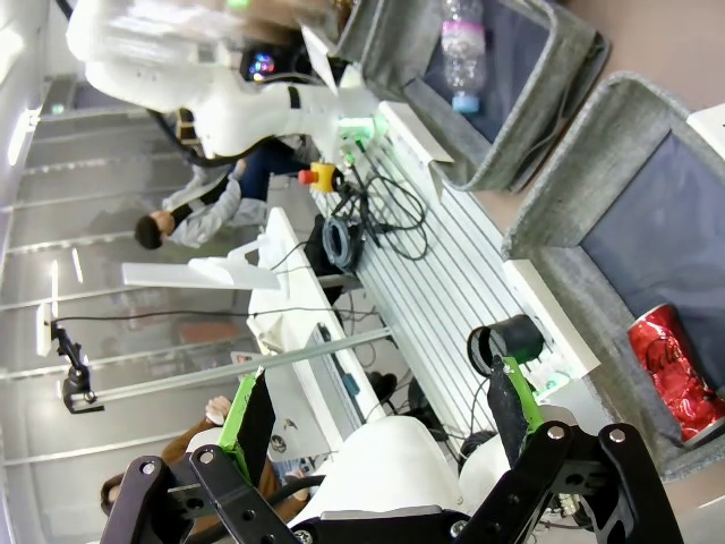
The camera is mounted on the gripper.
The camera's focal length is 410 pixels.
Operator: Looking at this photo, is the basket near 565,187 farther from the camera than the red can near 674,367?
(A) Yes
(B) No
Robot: (A) Yes
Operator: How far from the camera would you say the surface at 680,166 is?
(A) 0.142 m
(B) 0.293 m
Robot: (B) 0.293 m
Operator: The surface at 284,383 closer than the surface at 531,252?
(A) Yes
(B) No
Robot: (B) No
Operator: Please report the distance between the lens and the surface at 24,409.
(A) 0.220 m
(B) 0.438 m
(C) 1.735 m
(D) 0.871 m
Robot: (C) 1.735 m
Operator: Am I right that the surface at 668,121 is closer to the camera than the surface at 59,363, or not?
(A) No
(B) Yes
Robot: (B) Yes
